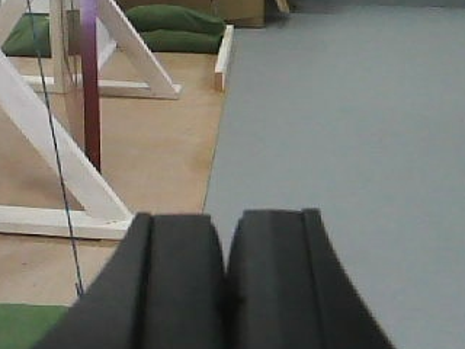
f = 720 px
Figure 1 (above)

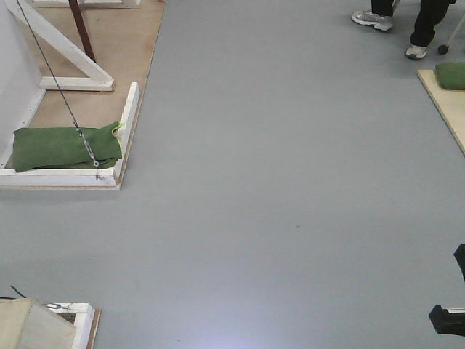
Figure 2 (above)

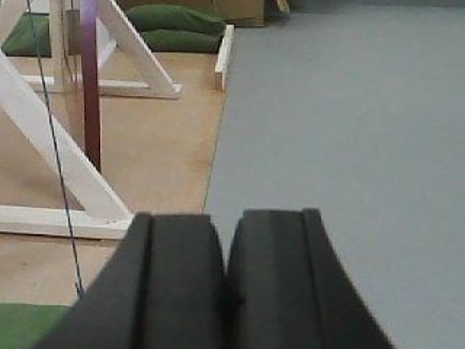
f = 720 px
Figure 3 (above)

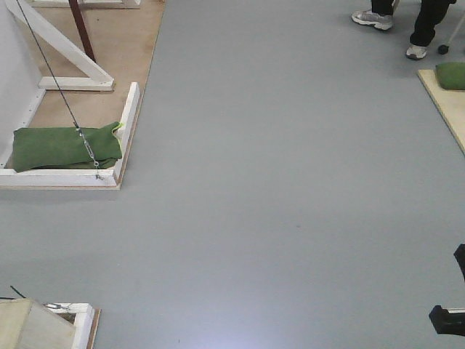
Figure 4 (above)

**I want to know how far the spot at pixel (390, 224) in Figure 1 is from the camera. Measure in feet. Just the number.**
6.3

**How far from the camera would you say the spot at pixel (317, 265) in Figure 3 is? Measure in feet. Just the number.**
0.4

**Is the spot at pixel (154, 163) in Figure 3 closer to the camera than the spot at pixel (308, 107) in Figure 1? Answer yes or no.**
yes

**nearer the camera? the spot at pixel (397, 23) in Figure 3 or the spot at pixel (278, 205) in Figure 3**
spot at pixel (278, 205) in Figure 3

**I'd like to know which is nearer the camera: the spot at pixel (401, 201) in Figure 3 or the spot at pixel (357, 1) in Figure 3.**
spot at pixel (401, 201) in Figure 3

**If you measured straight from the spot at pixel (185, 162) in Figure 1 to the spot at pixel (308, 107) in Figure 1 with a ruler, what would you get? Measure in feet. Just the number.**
2.1

